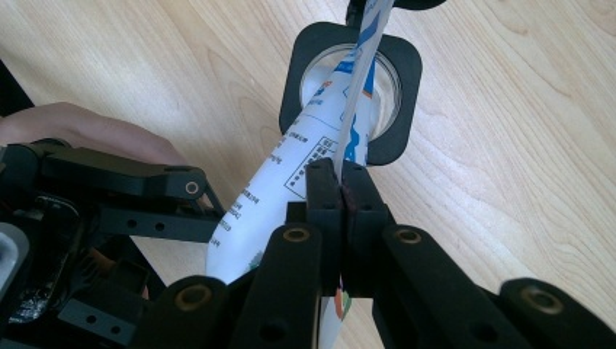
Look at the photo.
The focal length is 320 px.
The camera is separated from the surface at x=584, y=26 by 0.26 meters.
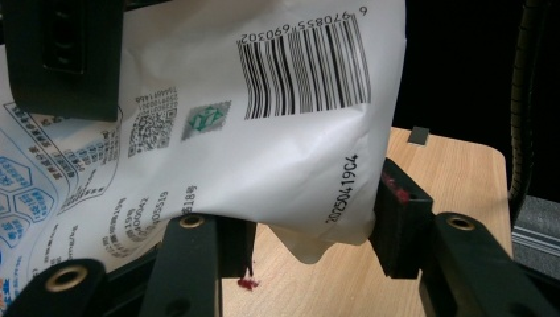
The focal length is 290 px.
The camera is separated from the surface at x=276, y=188 by 0.07 meters.
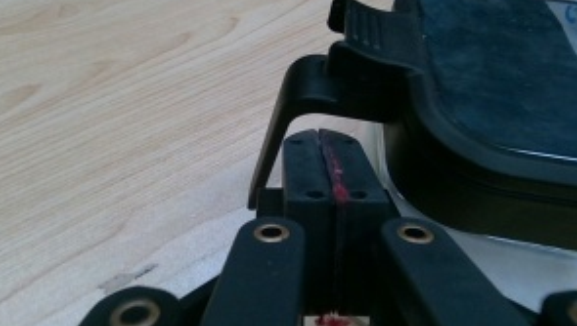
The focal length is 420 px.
The camera is separated from the surface at x=548, y=86 by 0.08 meters.
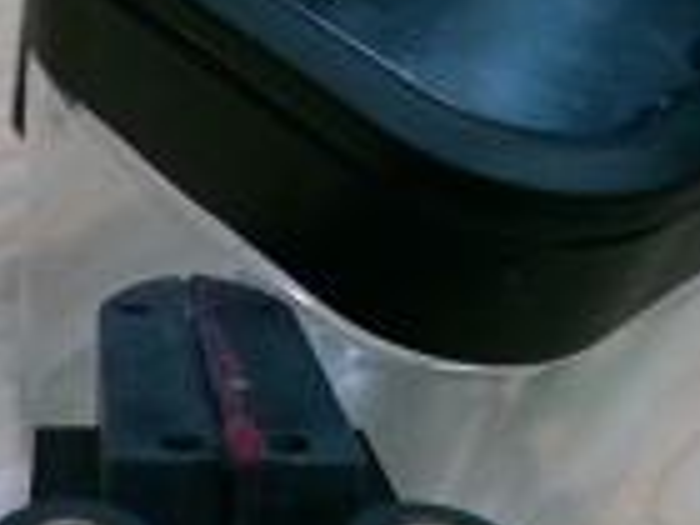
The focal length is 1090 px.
The camera is separated from the surface at x=17, y=457 by 0.16 meters.
